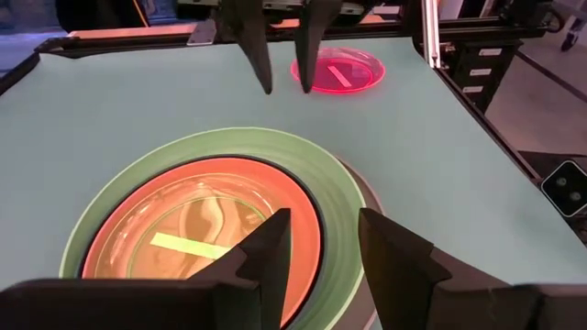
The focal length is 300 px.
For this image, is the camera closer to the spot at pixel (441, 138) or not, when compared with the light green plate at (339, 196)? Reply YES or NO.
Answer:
NO.
